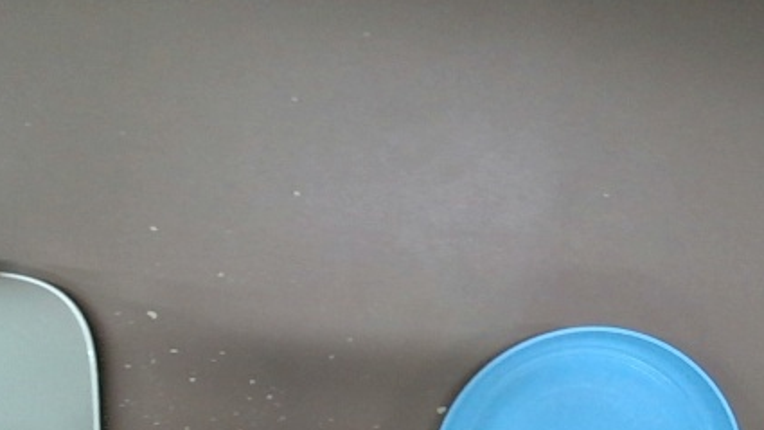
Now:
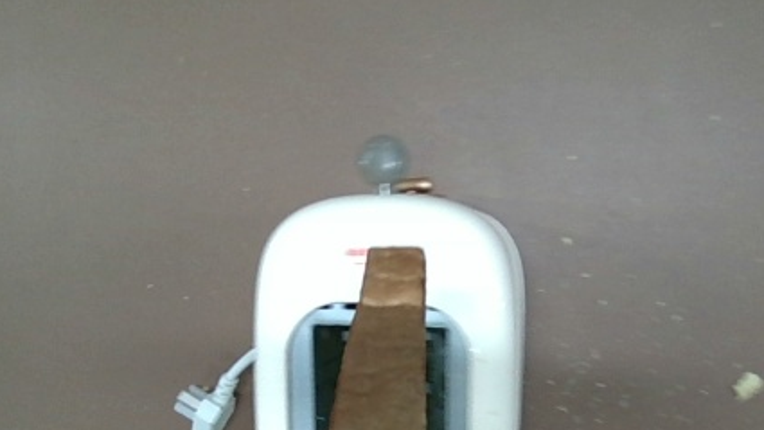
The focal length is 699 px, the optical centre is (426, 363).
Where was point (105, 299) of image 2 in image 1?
out of view
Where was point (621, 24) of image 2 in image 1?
[197, 92]
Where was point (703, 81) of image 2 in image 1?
[284, 156]
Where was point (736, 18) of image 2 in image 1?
[313, 93]
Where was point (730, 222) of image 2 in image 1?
[318, 300]
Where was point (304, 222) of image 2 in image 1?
out of view
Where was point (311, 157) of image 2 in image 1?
out of view
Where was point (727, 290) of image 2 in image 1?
[319, 369]
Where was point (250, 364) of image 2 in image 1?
out of view
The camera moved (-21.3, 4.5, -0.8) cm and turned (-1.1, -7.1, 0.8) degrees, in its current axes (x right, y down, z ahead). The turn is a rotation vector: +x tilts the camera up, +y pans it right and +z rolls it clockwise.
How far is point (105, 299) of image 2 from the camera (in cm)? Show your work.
Same point in image 1: out of view, so can't triangulate
Depth by eye ≈ 51.0 cm
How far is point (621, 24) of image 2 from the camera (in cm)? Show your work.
Same point in image 1: (197, 92)
Lens distortion: small
Without the rotation = (197, 92) rotated by (1.1, 7.1, -0.8) degrees = (285, 88)
Shift in x = 285 - 621 = -336 px
Pixels from centre = 285 - 426 = -141 px
Depth = (focal length · move right - pixels from centre · move ahead) / shift = (699 · (-21.3) - (-141) · (-0.8)) / (-336) = (-14888.7 - 112.8) / (-336) = -15001.5 / (-336) = 44.6 cm
